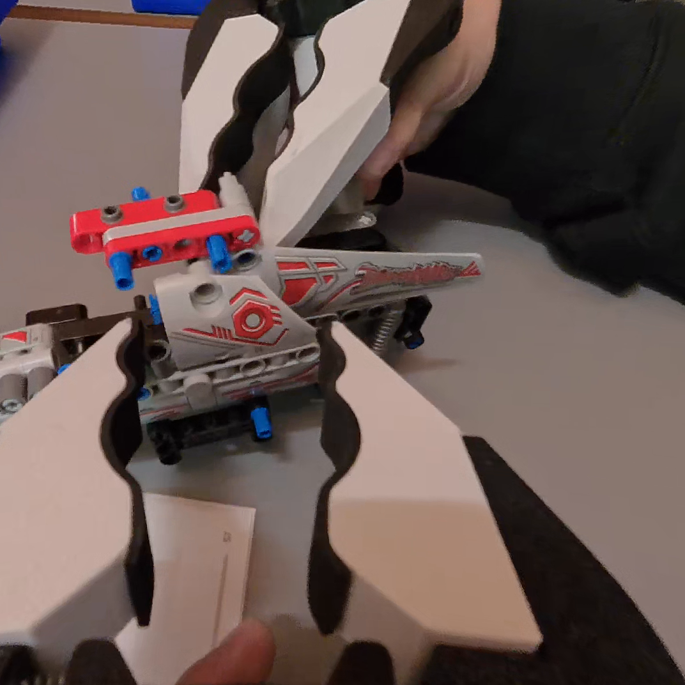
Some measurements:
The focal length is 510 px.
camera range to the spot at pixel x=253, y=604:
6 inches.
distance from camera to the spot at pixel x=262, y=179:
7 inches.
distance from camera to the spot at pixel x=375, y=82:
6 inches.
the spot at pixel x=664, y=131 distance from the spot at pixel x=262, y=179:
7 inches.
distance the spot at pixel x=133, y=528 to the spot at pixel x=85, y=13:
19 inches.
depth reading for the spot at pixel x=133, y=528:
3 inches.
